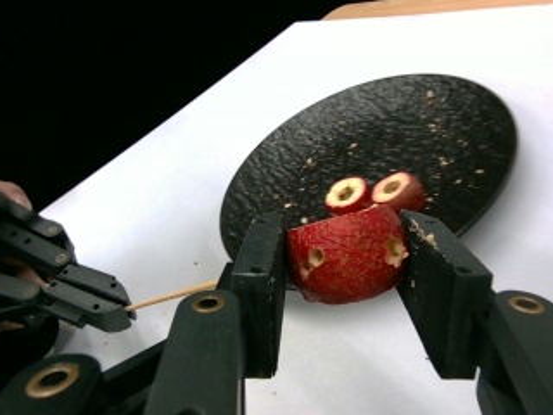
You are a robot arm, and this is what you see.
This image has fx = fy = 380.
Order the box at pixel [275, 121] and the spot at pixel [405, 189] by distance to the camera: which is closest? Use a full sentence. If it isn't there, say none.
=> none
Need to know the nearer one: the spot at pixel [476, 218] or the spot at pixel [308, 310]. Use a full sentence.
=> Between the spot at pixel [476, 218] and the spot at pixel [308, 310], the one more in the foreground is the spot at pixel [476, 218].
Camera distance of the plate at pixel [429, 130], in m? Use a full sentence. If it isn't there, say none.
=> Seen from the camera, the plate at pixel [429, 130] lies at a depth of 0.256 metres.
